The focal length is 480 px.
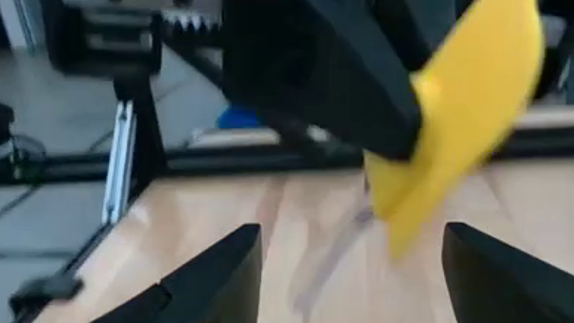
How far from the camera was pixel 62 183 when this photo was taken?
67.3cm

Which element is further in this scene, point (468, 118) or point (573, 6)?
point (573, 6)

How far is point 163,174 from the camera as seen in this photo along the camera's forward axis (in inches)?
25.50

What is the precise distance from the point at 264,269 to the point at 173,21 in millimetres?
308

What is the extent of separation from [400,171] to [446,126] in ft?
0.054

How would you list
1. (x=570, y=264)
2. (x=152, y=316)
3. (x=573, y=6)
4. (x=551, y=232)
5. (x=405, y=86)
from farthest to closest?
(x=551, y=232), (x=570, y=264), (x=573, y=6), (x=405, y=86), (x=152, y=316)

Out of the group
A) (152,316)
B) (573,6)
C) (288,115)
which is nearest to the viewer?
(152,316)

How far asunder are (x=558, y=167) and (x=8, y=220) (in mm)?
2666

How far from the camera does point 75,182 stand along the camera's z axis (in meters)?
0.668

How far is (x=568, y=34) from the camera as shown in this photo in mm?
168

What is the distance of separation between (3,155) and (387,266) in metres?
0.562

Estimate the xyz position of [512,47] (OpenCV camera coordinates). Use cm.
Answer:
(3.4, -1.7, 7.1)

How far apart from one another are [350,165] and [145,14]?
1.538 feet

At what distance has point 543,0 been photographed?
0.555ft

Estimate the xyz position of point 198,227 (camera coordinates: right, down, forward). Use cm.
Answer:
(-9.4, 7.1, 51.4)

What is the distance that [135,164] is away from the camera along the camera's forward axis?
24.82 inches

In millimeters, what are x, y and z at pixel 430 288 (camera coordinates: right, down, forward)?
(115, 102, 381)

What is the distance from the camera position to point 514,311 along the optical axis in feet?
0.248

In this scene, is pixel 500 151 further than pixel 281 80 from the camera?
Yes

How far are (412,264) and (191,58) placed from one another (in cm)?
31.2

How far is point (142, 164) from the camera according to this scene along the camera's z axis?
2.085ft

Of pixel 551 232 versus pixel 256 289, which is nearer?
pixel 256 289

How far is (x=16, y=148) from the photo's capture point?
70.3 centimetres
